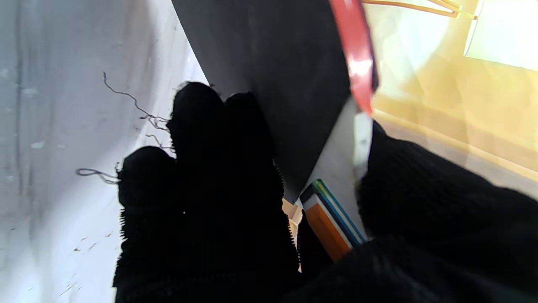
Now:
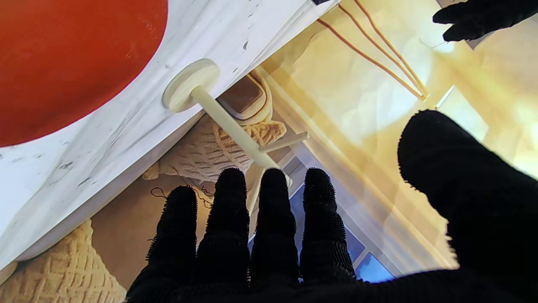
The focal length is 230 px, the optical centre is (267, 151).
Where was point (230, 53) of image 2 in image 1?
hidden
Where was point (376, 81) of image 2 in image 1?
[393, 22]
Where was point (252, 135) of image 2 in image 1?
hidden
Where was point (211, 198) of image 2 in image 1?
hidden
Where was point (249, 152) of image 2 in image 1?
hidden
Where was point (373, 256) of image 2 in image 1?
hidden
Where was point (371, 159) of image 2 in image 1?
[421, 106]
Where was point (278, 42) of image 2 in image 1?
hidden
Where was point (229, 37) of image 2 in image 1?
hidden
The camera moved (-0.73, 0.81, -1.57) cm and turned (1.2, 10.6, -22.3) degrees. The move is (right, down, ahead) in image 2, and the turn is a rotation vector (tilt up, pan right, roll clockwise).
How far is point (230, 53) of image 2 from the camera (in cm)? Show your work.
Match in image 1: hidden, so can't triangulate
Depth by eye: about 34.0 cm
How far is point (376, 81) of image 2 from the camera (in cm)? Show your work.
Match in image 1: (393, 22)
Lens distortion: small
Corrected for the turn = (393, 22) rotated by (-1.2, -10.6, 22.3) degrees = (376, 83)
Shift in y = 83 - 81 = 2 px, too small to triangulate
Depth by eye: about 63.8 cm
